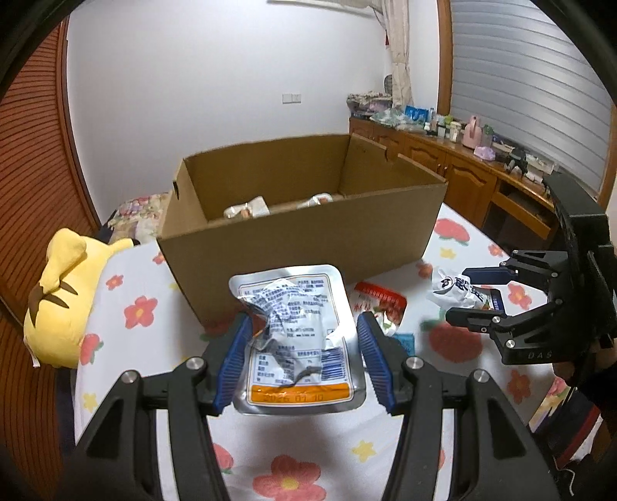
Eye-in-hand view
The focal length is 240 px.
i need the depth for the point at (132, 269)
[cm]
30.6 centimetres
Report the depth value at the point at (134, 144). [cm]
140.0 centimetres
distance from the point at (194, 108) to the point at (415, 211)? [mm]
1950 millimetres
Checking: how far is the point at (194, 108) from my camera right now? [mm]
1465 millimetres
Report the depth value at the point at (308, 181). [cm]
42.7 centimetres
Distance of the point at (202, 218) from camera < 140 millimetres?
No
